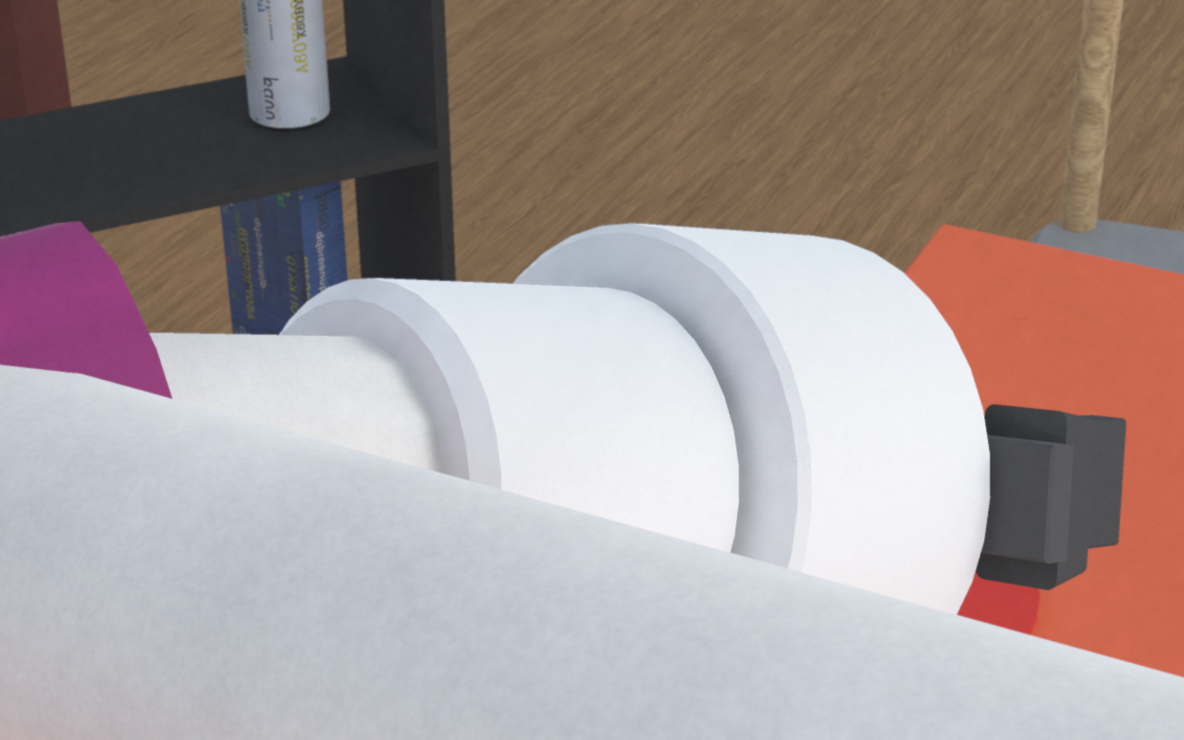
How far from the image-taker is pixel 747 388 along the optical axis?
13.13 inches

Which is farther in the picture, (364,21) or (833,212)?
(833,212)

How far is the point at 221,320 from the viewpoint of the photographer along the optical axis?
254.8 centimetres

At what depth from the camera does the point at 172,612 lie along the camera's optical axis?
20.7cm

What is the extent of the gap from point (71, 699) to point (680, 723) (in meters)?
0.07

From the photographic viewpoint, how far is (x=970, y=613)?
2.166 feet

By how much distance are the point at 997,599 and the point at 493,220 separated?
2.12 metres

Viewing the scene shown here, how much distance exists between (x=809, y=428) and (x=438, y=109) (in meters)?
1.14

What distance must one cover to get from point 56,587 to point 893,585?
6.35 inches

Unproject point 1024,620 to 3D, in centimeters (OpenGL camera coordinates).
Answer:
(12.6, -7.3, -65.7)

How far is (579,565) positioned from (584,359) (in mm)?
127

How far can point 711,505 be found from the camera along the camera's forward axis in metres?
0.33

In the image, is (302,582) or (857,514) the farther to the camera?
(857,514)

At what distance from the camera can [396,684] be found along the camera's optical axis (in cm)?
19.0

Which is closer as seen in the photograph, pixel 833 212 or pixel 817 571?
pixel 817 571

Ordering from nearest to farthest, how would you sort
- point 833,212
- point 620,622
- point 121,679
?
point 620,622, point 121,679, point 833,212

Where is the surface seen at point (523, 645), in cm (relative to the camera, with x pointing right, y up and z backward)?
(-0.6, -2.3, -18.6)

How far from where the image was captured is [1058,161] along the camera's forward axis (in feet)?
9.49

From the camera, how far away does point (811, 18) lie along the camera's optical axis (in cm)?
331.0

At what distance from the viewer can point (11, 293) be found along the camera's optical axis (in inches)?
10.15

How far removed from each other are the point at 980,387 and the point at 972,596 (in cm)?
12.7

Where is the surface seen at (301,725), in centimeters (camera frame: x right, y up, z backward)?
(-2.5, -3.1, -19.5)

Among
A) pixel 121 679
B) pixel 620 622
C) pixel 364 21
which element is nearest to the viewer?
pixel 620 622
